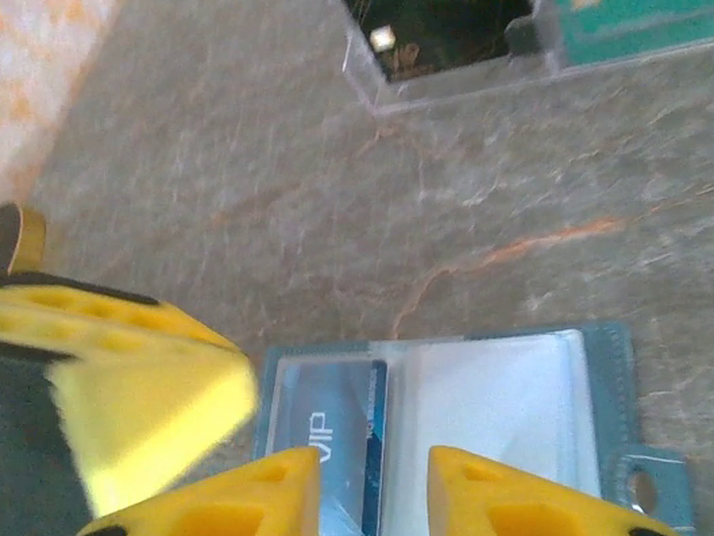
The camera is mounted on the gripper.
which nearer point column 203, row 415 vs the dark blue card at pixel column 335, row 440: Point column 203, row 415.
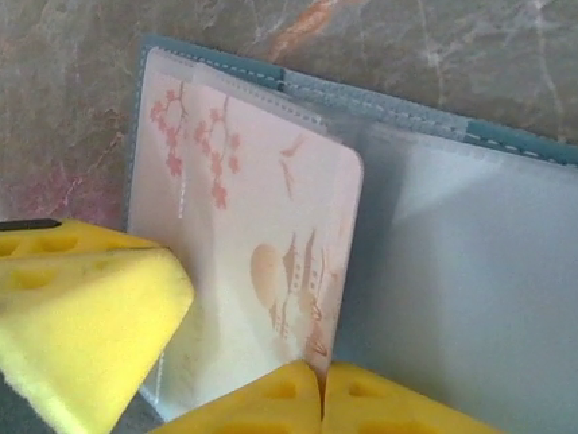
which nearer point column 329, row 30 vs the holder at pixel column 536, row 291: The holder at pixel column 536, row 291.
